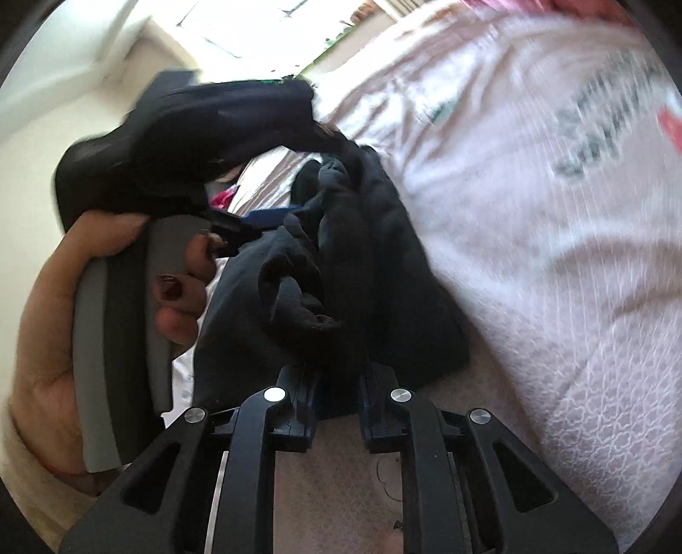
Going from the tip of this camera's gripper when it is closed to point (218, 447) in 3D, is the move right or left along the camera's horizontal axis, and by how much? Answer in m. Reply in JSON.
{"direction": "left", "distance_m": 0.039}

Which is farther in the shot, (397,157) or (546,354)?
(397,157)

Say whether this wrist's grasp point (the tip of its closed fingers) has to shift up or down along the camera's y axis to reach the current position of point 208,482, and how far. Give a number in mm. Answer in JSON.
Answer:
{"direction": "down", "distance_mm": 20}

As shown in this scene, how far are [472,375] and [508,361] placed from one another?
16 mm

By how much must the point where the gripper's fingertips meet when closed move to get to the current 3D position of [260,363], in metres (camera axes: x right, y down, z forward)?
(-0.045, 0.011, 0.009)

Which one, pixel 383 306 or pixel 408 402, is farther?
pixel 383 306

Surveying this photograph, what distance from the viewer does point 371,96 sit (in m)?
0.392

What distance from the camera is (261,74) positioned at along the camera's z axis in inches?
79.98

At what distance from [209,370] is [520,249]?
0.190m

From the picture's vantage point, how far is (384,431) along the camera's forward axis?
0.221 feet

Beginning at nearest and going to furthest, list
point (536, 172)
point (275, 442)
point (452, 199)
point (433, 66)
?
point (275, 442) → point (536, 172) → point (452, 199) → point (433, 66)

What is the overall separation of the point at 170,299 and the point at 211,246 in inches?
1.29

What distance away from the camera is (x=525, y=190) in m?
0.104

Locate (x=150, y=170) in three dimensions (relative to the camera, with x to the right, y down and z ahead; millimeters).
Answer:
(-75, -44, 78)

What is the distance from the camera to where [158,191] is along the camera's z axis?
89mm

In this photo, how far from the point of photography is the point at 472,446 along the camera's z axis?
0.181 feet

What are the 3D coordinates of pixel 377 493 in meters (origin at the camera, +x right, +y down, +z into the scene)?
(0.017, 0.098, 0.090)

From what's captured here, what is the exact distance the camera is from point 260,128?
103mm

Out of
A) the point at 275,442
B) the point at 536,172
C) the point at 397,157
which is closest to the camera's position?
the point at 275,442

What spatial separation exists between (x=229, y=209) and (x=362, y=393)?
1224mm

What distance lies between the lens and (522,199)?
4.06 inches

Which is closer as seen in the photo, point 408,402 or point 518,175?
point 408,402

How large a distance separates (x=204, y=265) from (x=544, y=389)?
143mm

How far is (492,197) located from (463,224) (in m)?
0.024

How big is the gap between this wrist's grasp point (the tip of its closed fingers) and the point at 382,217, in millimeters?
76

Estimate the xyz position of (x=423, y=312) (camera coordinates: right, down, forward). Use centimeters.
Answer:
(3.7, 1.4, 11.0)

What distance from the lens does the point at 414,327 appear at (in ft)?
0.358
